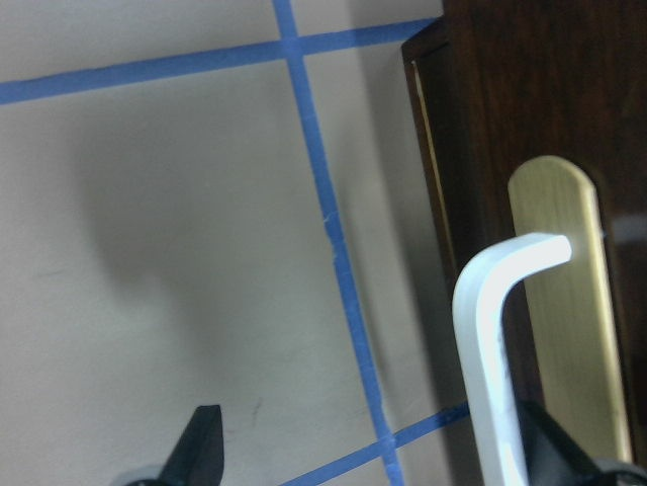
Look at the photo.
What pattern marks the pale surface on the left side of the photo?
A grid of blue lines
Is the point at 523,385 nearer to the point the photo was taken from than the point at 627,179?
no
how far away is the brass plate at pixel 567,305 from the camera in this shot
Give it in centimetres. Tell me briefly.
About 16.4 cm from the camera.
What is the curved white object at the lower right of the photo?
It is a handle, like one on a door.
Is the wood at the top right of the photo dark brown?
Yes, the wood there is dark brown.
Of the point at 505,425 and the point at 441,412, is the latter farther from the camera?
yes
Estimate depth: the point at 499,448. Give it in centimetres. Tell me briefly.
Around 14.4 cm.
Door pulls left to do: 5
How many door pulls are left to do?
5 door pulls
